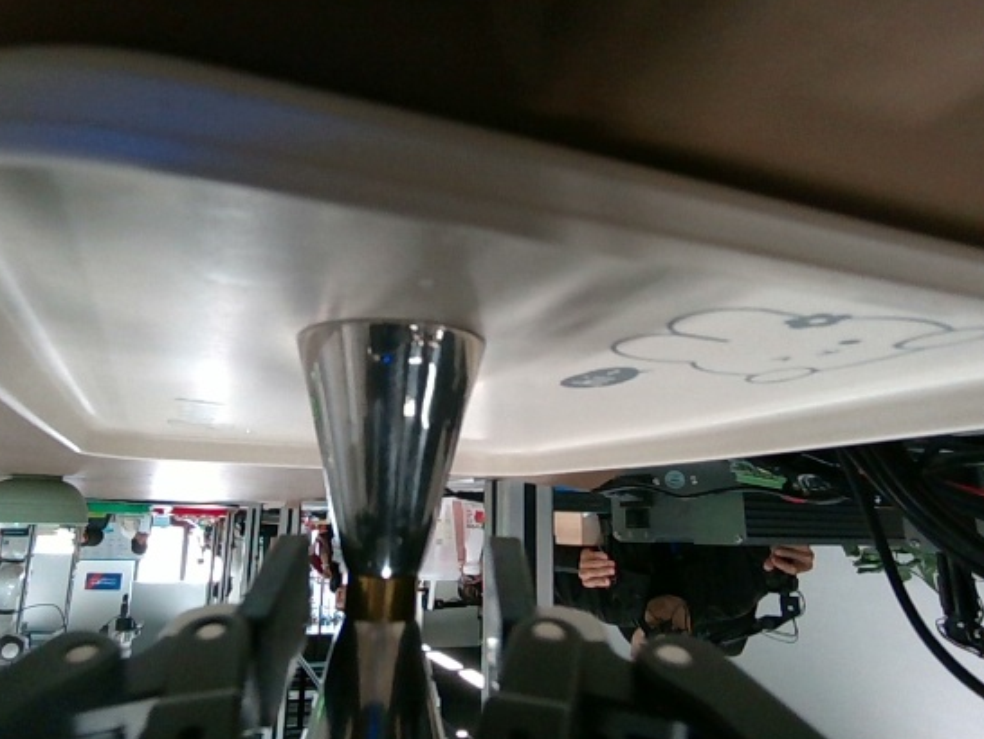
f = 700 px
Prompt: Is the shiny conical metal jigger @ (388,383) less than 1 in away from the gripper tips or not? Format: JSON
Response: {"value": false}

